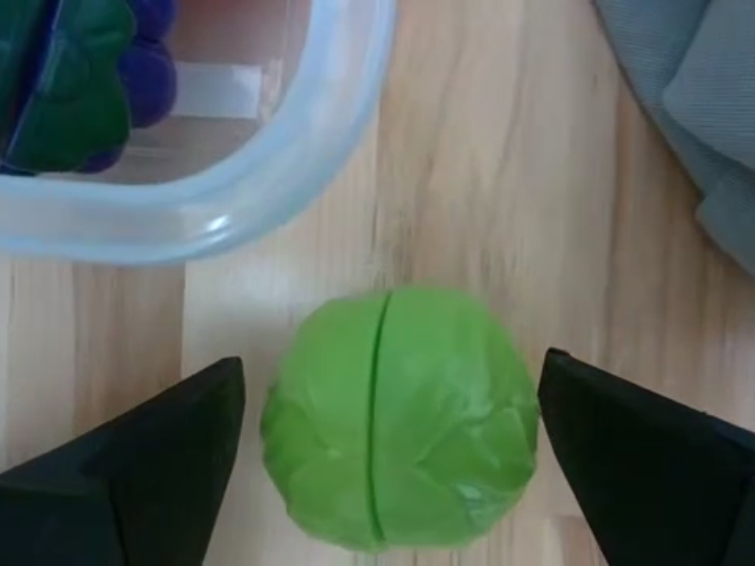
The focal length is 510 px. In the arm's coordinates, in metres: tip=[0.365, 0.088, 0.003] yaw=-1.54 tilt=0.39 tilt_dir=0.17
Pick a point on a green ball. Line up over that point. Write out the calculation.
Green ball: at (401, 414)
Spot straight below the gripper: (388, 376)
Error right in the image ≈ 0.001 m
Error up in the image ≈ -0.002 m
Image right, in the arm's axes = (cos(yaw), sin(yaw)) = (cos(-1.54), sin(-1.54)) = (0.031, -1.000)
Image up, in the arm's axes = (-sin(yaw), cos(yaw)) = (1.000, 0.031)
Move = error right × image right + error up × image up = 0.001 × (0.031, -1.000) + (-0.002) × (1.000, 0.031) = (-0.002, -0.001) m
Goal = tip + move = (0.365, 0.088) + (-0.002, -0.001) = (0.363, 0.087) m
Distance to move = √((-0.002)² + (-0.001)²) = 0.002 m
Lined up before moving (within 0.02 m)? 0.002 < 0.02, so yes
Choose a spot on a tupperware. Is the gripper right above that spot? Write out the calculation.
Tupperware: at (176, 206)
Spot straight below the gripper: (388, 376)
Error right in the image ≈ -0.022 m
Error up in the image ≈ 0.026 m
Image right, in the arm's axes = (cos(yaw), sin(yaw)) = (cos(-1.54), sin(-1.54)) = (0.031, -1.000)
Image up, in the arm's axes = (-sin(yaw), cos(yaw)) = (1.000, 0.031)
Move = error right × image right + error up × image up = -0.022 × (0.031, -1.000) + 0.026 × (1.000, 0.031) = (0.025, 0.023) m
Goal = tip + move = (0.365, 0.088) + (0.025, 0.023) = (0.390, 0.111) m
Distance to move = √(0.025² + 0.023²) = 0.034 m
Lined up (within 0.02 m)? 0.034 ≥ 0.02, so no
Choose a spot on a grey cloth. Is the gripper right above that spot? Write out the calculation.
Grey cloth: at (730, 62)
Spot straight below the gripper: (388, 376)
Error right in the image ≈ 0.060 m
Error up in the image ≈ 0.057 m
Image right, in the arm's axes = (cos(yaw), sin(yaw)) = (cos(-1.54), sin(-1.54)) = (0.031, -1.000)
Image up, in the arm's axes = (-sin(yaw), cos(yaw)) = (1.000, 0.031)
Move = error right × image right + error up × image up = 0.060 × (0.031, -1.000) + 0.057 × (1.000, 0.031) = (0.059, -0.058) m
Goal = tip + move = (0.365, 0.088) + (0.059, -0.058) = (0.424, 0.030) m
Distance to move = √(0.059² + (-0.058)²) = 0.083 m
Lined up (within 0.02 m)? 0.083 ≥ 0.02, so no
